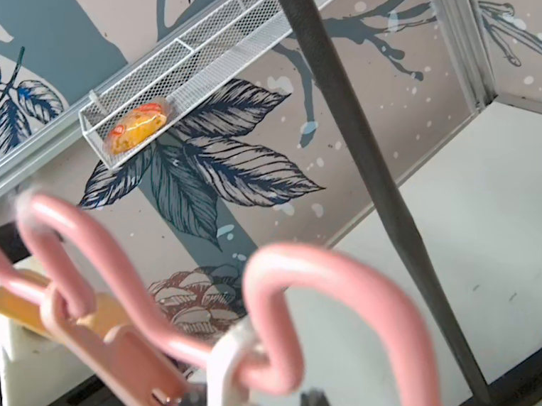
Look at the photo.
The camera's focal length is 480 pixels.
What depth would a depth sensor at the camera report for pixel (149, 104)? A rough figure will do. 528 millimetres
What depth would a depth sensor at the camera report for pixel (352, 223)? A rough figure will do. 832 millimetres
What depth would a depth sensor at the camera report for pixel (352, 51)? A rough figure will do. 720 millimetres
